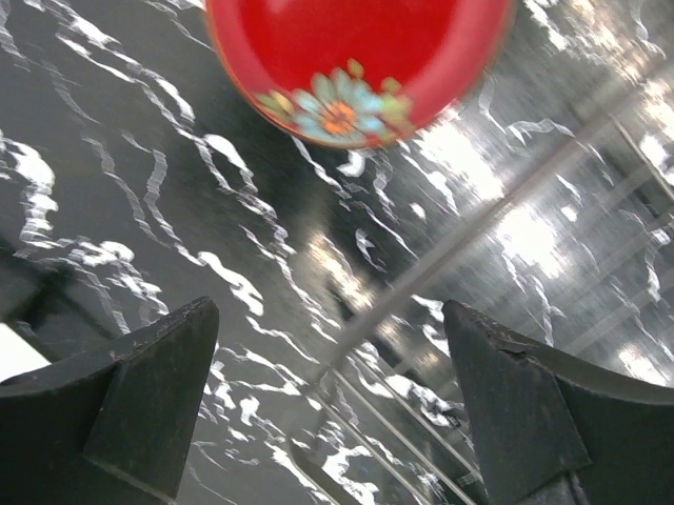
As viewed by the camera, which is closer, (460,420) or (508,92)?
(508,92)

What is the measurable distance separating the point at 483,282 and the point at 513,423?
0.172 metres

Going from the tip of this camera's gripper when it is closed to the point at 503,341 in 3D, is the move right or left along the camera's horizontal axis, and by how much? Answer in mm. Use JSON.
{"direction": "right", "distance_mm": 44}

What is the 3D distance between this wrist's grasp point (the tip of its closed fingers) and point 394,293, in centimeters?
12.0

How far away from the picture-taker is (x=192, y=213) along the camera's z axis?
0.258 m

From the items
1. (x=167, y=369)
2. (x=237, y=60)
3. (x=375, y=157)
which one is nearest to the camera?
(x=167, y=369)

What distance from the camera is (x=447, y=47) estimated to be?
0.217 meters

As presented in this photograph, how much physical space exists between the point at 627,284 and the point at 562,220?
60 millimetres

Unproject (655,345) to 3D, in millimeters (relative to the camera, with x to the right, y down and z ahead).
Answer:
(205, 58, 262)

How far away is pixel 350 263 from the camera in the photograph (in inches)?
10.25

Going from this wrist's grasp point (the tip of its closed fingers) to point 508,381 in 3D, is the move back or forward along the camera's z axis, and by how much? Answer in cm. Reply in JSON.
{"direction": "back", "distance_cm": 5.1}

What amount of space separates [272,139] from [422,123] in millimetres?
88

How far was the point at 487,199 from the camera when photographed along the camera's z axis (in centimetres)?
24.5

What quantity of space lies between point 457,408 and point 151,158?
0.852 ft

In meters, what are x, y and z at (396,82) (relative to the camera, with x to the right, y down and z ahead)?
(0.032, -0.095, 0.224)

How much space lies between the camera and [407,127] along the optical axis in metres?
0.222

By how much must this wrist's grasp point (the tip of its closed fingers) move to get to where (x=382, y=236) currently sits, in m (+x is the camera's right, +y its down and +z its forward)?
(0.029, -0.032, 0.106)

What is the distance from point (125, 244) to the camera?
0.266m

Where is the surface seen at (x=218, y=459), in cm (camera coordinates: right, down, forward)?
(-9.0, 15.2, 30.5)

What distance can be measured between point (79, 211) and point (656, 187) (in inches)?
13.96

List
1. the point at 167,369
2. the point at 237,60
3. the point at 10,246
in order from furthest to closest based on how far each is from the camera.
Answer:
the point at 10,246 → the point at 237,60 → the point at 167,369

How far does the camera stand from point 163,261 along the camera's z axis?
267 millimetres

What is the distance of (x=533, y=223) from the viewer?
0.811 ft

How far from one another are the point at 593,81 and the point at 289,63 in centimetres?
16.9

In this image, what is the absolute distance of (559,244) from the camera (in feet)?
0.819

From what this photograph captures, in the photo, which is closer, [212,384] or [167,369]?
[167,369]
